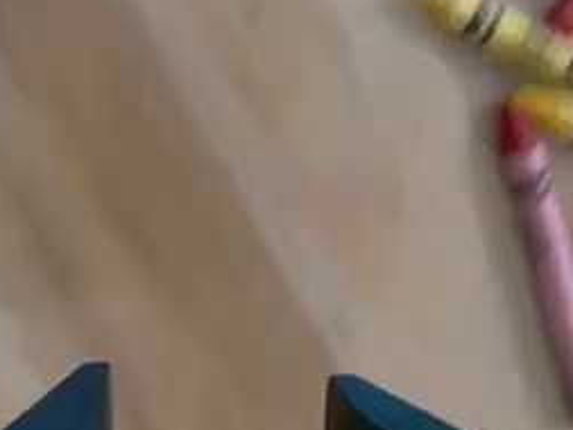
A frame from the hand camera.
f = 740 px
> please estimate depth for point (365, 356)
roughly 19.0 centimetres
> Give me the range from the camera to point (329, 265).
roughly 18.5 centimetres
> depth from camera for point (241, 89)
roughly 17.3 centimetres
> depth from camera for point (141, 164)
roughly 17.0 centimetres
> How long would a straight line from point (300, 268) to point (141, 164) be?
roughly 4.6 centimetres
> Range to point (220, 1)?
roughly 17.0 centimetres
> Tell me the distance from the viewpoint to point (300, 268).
roughly 18.3 centimetres
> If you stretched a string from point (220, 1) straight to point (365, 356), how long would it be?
roughly 9.4 centimetres
